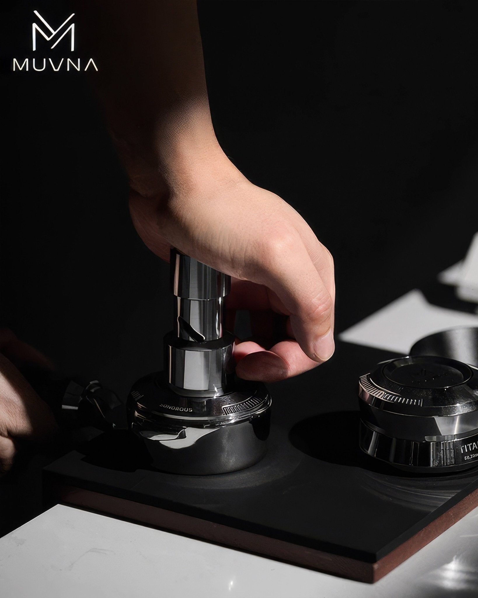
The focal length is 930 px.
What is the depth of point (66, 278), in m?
0.530
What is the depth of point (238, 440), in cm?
44.5
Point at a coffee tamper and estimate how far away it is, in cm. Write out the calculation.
Position in the image: (198, 385)
Opposite edges: (191, 257), (204, 473)
Size in the image = sqrt((204 - 191)^2 + (473 - 257)^2) = 216 px
True size ≈ 10.3 cm
Depth = focal length * true size / size in the image = 930 * 10.3 / 216 = 44.3 cm
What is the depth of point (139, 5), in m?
0.434
